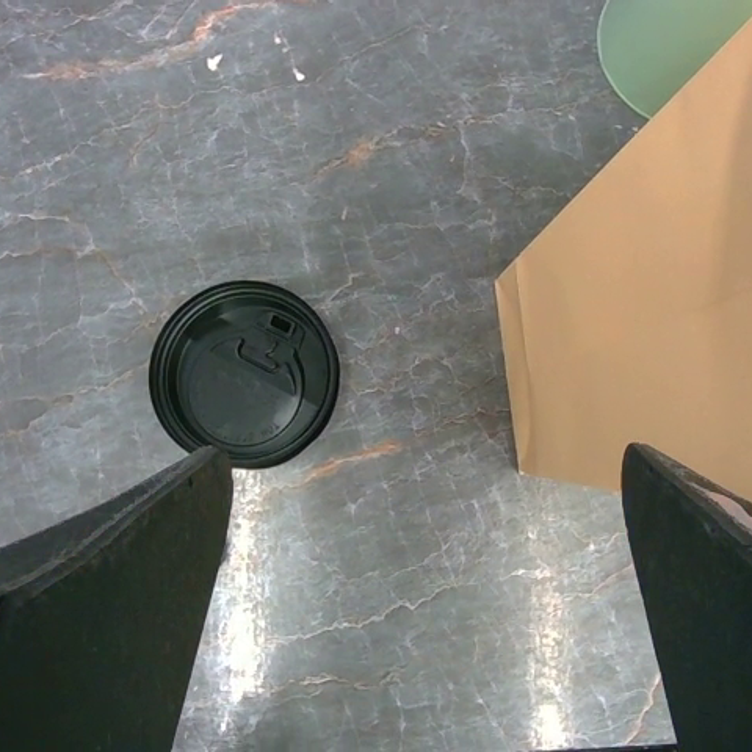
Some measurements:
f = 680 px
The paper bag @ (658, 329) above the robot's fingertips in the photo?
Yes
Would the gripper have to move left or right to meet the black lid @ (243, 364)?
Left
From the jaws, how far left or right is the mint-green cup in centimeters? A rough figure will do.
13 cm to the right
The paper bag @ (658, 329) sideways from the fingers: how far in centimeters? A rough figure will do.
6 cm to the right
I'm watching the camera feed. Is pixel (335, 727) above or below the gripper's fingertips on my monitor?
Below
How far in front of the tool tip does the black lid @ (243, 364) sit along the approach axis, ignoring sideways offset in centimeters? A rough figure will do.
About 14 cm
